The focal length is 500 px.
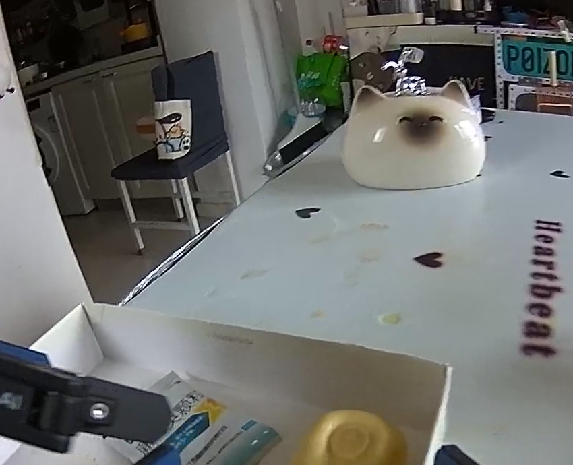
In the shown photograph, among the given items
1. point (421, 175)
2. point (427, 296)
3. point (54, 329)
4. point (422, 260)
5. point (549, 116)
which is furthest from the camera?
point (549, 116)

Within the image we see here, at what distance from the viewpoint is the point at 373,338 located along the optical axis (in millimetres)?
349

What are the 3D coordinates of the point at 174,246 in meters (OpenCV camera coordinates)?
(-0.520, 0.058, 2.313)

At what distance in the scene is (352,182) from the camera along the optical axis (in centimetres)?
62.9

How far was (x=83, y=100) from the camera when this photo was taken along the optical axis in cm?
258.6

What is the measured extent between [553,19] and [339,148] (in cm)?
145.3

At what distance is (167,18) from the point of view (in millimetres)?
2139

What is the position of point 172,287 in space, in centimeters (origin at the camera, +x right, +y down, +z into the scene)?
(-10.7, 5.0, 46.2)

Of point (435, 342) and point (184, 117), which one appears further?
point (184, 117)

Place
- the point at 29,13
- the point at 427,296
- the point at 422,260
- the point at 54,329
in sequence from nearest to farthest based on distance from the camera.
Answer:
the point at 54,329
the point at 427,296
the point at 422,260
the point at 29,13

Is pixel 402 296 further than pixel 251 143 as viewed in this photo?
No

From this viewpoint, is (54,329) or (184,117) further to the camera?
(184,117)

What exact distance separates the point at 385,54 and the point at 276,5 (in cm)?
64.7

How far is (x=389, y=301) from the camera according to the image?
386mm

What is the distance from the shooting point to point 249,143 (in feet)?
7.468

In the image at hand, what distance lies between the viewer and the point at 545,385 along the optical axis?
0.906ft

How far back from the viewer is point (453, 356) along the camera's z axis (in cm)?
31.7

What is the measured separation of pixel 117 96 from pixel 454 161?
228.4 centimetres

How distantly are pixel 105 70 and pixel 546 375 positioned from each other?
2.603 m

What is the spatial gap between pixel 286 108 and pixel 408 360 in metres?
2.238

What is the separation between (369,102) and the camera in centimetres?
58.1

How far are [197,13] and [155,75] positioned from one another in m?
0.444

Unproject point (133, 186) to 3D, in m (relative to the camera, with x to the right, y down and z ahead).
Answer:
(-0.815, -0.267, 2.616)
